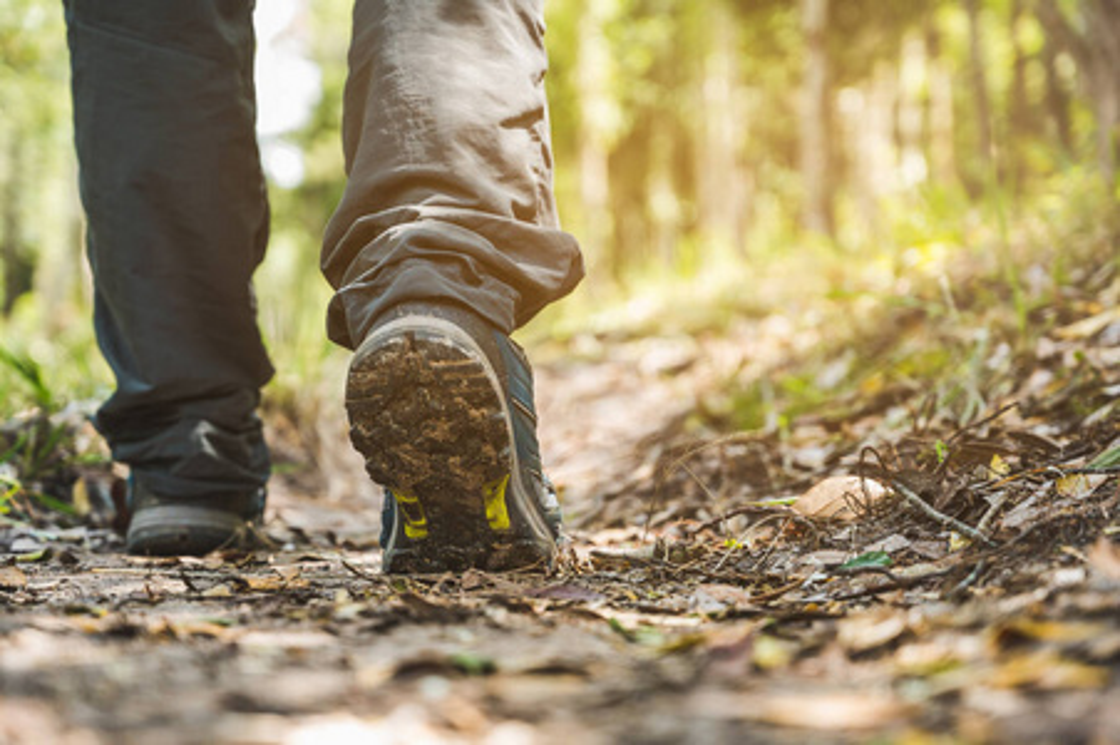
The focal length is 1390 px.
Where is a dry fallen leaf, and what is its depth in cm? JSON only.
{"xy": [808, 708], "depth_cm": 59.0}
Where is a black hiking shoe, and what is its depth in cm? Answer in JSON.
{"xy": [450, 443], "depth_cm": 90.4}
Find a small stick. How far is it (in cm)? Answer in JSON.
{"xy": [939, 515], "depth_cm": 90.3}
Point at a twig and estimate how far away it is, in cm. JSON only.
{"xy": [887, 587], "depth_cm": 81.3}
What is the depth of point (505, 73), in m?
0.991
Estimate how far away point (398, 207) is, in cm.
95.2
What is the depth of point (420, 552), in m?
0.954
